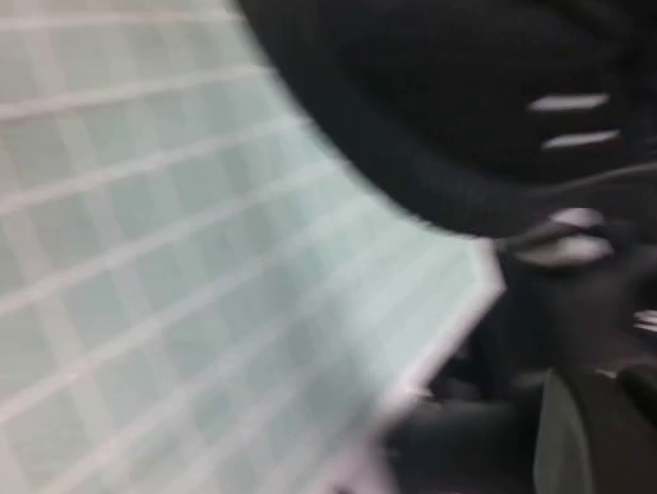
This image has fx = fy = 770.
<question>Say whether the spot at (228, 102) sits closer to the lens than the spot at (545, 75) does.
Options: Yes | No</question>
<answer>No</answer>
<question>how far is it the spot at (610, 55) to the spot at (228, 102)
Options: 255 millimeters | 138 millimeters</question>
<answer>255 millimeters</answer>
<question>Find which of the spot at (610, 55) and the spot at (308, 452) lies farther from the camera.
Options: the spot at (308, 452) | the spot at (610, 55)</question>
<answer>the spot at (308, 452)</answer>
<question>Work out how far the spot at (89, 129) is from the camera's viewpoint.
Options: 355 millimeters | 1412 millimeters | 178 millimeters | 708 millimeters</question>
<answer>355 millimeters</answer>
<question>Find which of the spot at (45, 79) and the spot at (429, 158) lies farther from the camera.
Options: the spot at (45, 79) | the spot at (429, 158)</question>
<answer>the spot at (45, 79)</answer>
